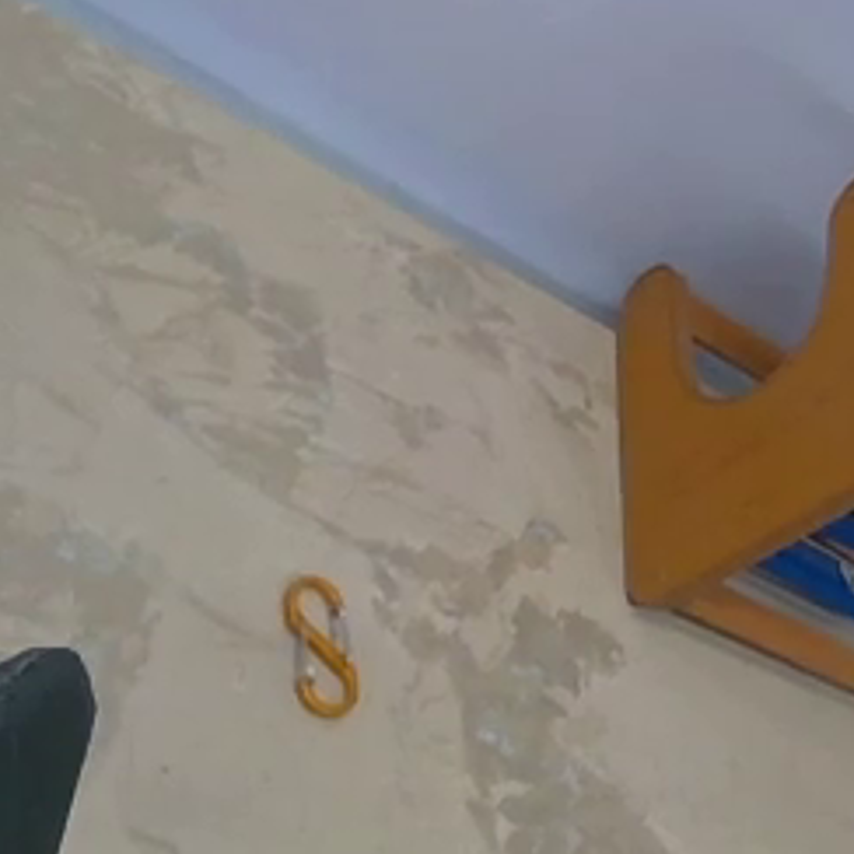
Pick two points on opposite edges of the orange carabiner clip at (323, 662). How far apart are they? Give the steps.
Actual size ≈ 5.4 cm
Opposite edges: (311, 575), (332, 720)
Size in pixels = √((332 − 311)² + (720 − 575)²) = 147 px
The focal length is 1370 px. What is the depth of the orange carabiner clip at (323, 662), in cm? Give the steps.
Depth = focal length × actual size ÷ size in pixels = 1370 × 5.4 ÷ 147 = 50.3 cm
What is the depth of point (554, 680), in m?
0.55
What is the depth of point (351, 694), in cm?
47.3
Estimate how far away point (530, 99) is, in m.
0.62
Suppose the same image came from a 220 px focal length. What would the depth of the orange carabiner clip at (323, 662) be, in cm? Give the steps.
Depth = focal length × actual size ÷ size in pixels = 220 × 5.4 ÷ 147 = 8.1 cm
